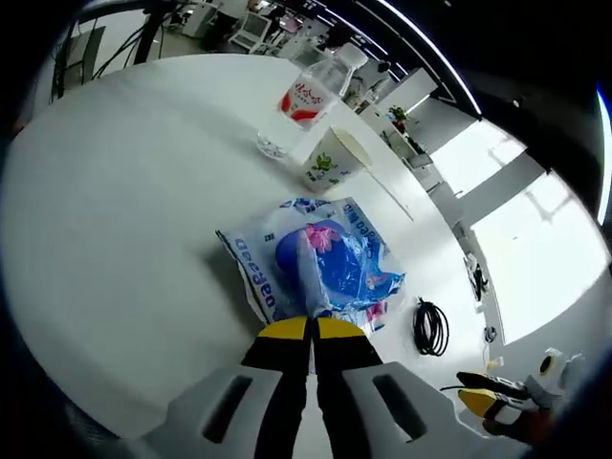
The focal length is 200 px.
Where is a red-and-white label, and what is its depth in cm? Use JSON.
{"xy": [307, 99], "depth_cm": 18.5}
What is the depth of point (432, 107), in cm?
479.2
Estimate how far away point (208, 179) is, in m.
0.175
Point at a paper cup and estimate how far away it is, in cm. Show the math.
Pixel: (338, 157)
Edges: (318, 141), (344, 181)
Span in the image = √((344 - 318)² + (181 - 141)²) = 48 px
Physical span ≈ 5.9 cm
Distance from the camera = focal length × physical span / span in the image = 200 × 5.9 / 48 = 24.6 cm
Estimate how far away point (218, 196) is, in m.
0.173
